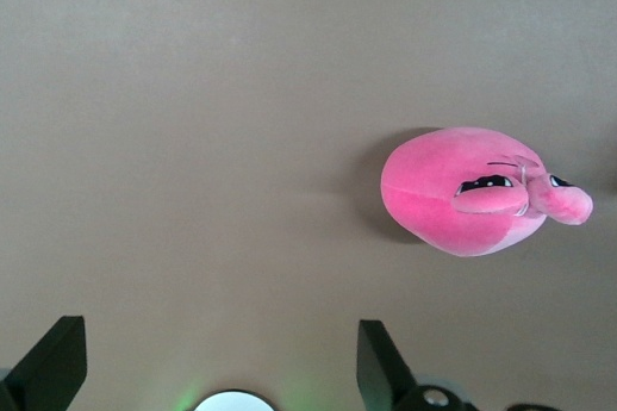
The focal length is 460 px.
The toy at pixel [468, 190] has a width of 0.164 m.
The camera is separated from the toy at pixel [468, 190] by 0.437 m.
